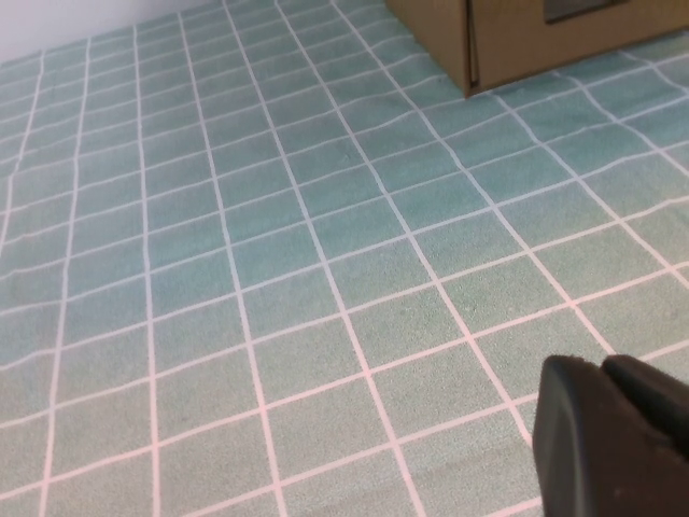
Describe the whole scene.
A green cloth with a grid of pale lines covers most of the view. Part of a brown, box-like object stands on it at the top right, and a dark gripper part reaches in at the bottom right. The rest of the cloth is empty, with a pale area beyond its edge at the top left.
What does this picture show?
It shows a checked cloth surface with part of a brown box-like object at the top and a dark gripper at the lower right.
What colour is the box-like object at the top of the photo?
It is brown.
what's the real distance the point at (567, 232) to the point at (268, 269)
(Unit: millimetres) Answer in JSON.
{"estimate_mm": 152}
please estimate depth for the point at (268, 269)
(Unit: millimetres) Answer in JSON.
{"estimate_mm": 343}
